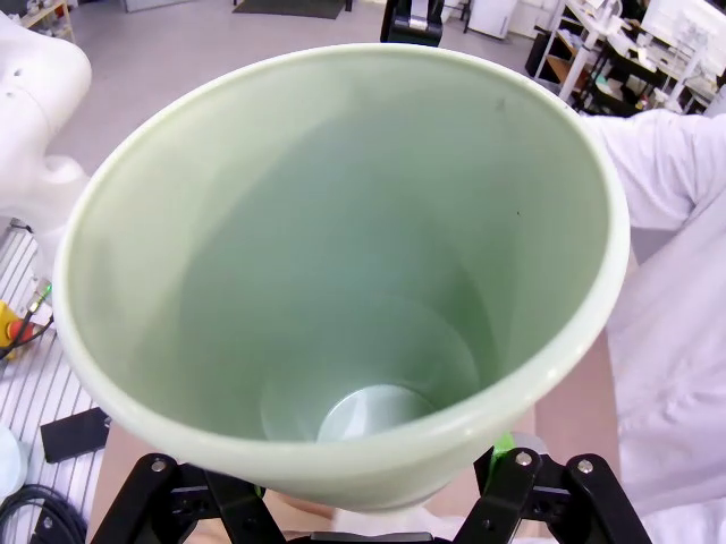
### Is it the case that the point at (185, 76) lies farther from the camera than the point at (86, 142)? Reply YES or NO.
YES

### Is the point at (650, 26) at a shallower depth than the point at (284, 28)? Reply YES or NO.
YES

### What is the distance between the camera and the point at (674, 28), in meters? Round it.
1.6 metres

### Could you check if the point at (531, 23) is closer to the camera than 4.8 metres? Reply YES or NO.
YES

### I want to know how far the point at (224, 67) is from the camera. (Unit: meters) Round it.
2.3 metres

